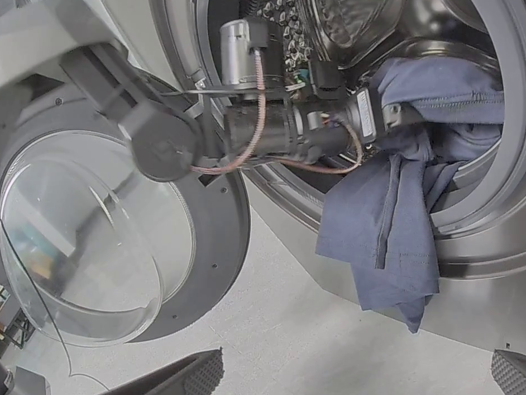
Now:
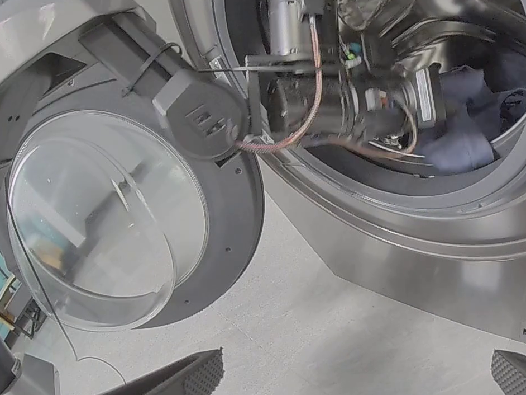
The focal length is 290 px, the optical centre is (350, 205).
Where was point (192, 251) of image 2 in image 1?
[178, 268]
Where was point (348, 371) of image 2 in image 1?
[335, 385]
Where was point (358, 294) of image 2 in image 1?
[346, 308]
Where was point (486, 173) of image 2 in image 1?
[460, 198]
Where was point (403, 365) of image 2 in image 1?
[390, 378]
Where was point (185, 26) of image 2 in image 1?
[169, 45]
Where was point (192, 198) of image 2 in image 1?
[179, 217]
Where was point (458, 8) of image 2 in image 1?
[441, 27]
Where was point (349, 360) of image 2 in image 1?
[337, 374]
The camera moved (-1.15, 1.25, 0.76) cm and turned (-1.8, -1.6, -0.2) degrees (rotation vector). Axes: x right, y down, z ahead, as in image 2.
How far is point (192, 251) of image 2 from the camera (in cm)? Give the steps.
In image 1: (178, 268)
Lens distortion: too large to triangulate
Depth ≈ 39.7 cm
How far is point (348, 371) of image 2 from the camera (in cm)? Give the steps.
In image 1: (335, 385)
Lens distortion: too large to triangulate
Depth ≈ 51.7 cm
